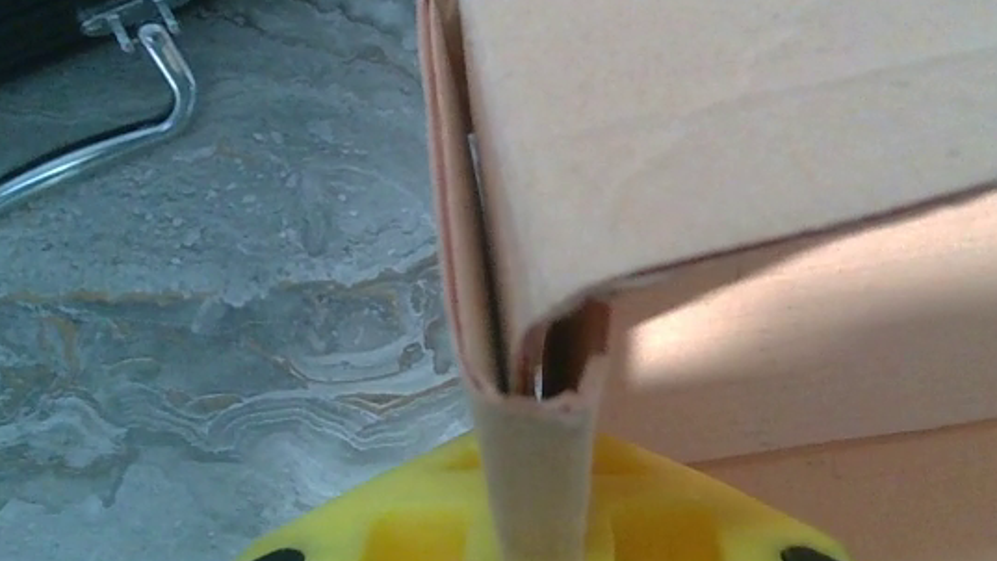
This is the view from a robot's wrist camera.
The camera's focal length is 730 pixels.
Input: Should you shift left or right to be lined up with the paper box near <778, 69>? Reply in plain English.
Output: The paper box near <778, 69> is positioned to the gripper's right.
